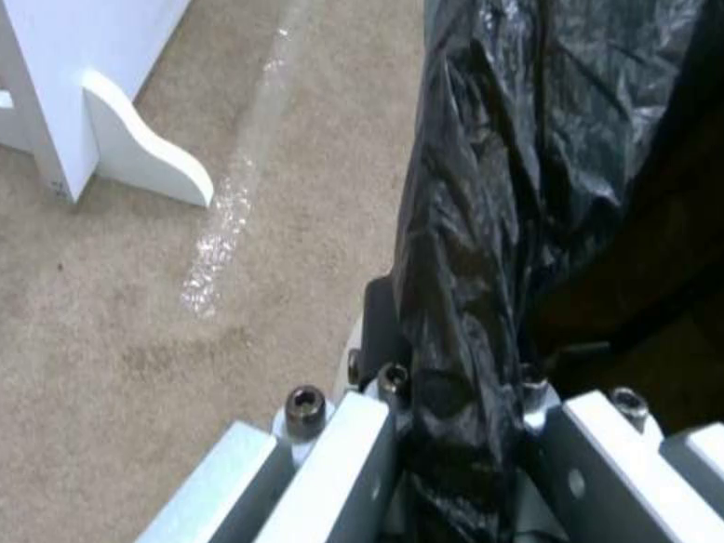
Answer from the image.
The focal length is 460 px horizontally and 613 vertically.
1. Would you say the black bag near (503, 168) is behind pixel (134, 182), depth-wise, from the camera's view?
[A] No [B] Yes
A
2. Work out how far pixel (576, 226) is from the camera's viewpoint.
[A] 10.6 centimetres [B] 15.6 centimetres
A
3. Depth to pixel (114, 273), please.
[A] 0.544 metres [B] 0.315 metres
A
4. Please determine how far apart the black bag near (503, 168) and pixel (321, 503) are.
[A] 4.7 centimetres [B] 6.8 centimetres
B
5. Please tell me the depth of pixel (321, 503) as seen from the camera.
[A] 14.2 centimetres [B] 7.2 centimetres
B
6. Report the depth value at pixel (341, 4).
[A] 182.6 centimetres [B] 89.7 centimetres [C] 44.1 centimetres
B
